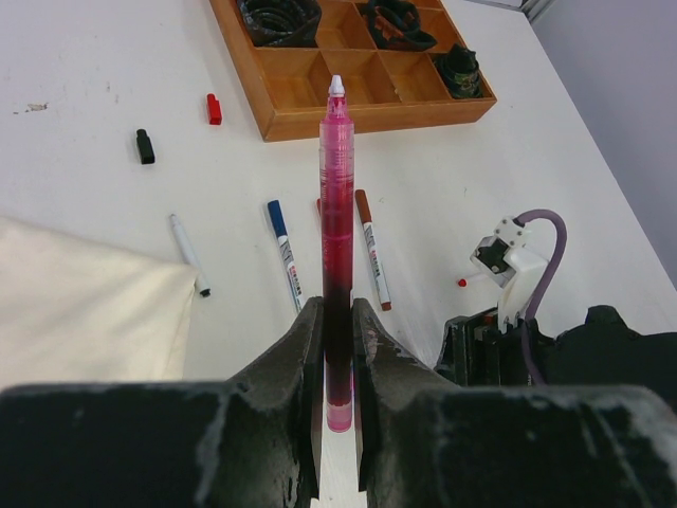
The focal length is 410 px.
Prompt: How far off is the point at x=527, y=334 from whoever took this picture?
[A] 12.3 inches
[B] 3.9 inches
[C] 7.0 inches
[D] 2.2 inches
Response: A

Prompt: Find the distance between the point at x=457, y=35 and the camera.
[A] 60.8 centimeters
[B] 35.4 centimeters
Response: A

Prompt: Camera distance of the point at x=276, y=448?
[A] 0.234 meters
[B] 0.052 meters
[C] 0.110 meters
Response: B

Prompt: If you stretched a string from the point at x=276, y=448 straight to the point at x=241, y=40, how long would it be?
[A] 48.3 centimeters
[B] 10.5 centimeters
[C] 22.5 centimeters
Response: A

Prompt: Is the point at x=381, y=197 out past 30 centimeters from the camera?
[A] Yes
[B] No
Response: A

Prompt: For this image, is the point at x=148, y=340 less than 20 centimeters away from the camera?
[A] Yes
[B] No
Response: B

